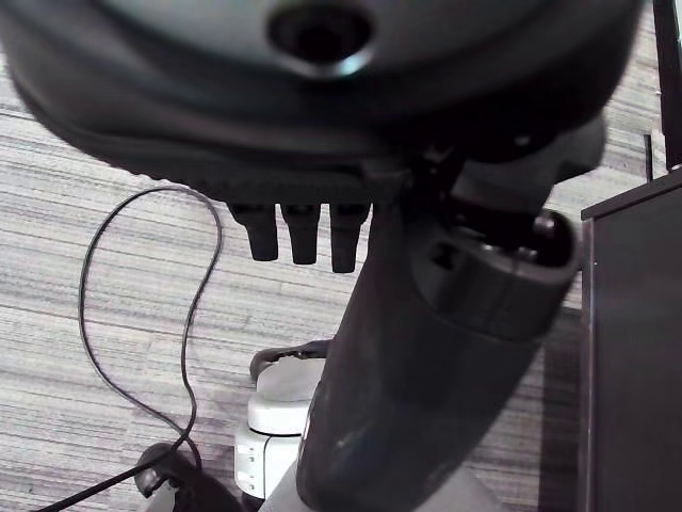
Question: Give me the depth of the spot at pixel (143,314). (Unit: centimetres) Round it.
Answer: 48 cm

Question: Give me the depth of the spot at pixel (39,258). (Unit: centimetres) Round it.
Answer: 47 cm

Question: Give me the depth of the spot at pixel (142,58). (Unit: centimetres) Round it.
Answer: 4 cm

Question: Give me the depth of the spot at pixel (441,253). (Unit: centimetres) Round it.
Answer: 6 cm

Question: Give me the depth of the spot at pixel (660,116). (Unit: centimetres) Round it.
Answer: 80 cm

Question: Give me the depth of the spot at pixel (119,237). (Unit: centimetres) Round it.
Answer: 49 cm

